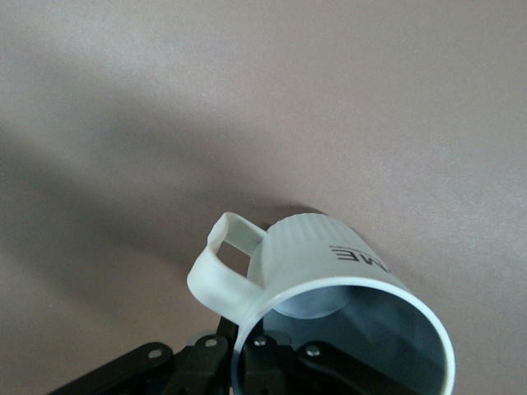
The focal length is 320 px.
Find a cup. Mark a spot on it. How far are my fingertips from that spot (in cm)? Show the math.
Where the fingertips would meet: at (244, 314), depth ≈ 16.4 cm
Cup: at (315, 284), depth ≈ 11.1 cm
Ahead = object depth - fingertip depth = 11.1 - 16.4 = -5.3 cm
Right of the fingertips ≈ 2.8 cm
Down from the fingertips ≈ -3.0 cm
Total distance = sqrt(ahead^2 + right^2 + down^2) = sqrt((-5.3)^2 + 2.8^2 + (-3.0)^2) = 6.7 cm
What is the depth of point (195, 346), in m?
0.115
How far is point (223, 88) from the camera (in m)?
0.219
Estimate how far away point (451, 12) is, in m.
0.196
